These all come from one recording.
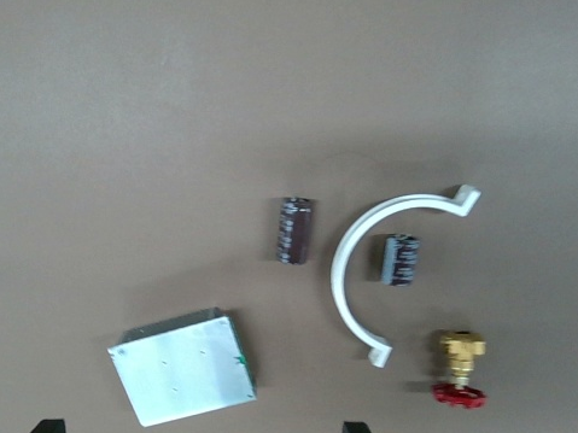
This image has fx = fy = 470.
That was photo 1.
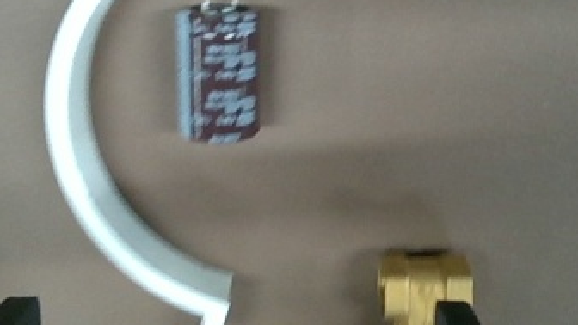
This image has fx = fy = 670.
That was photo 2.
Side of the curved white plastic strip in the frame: left.
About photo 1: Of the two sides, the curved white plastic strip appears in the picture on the right.
